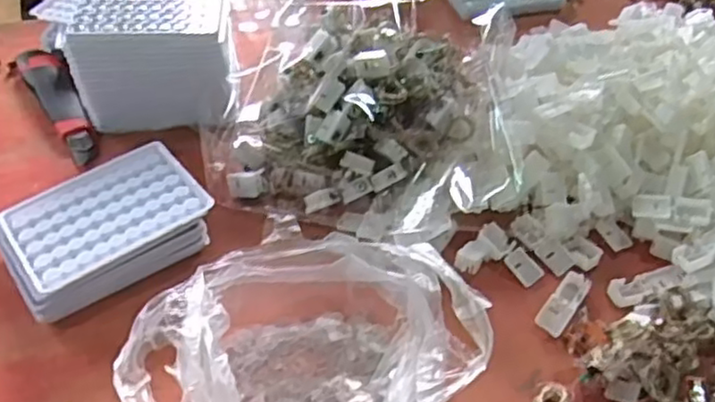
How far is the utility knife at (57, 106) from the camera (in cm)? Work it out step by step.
Opposite edges: (20, 53), (96, 155)
Real span parallel to the image plane ≈ 11.7 cm
Span in the image = √((96 - 20)² + (155 - 53)²) = 127 px
Focal length ≈ 700 px
Depth = focal length · real span / span in the image = 700 · 11.7 / 127 = 64.5 cm
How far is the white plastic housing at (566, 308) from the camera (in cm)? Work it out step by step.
Opposite edges: (584, 275), (544, 330)
Real span parallel to the image plane ≈ 4.8 cm
Span in the image = √((584 - 544)² + (330 - 275)²) = 68 px
Depth = focal length · real span / span in the image = 700 · 4.8 / 68 = 49.4 cm
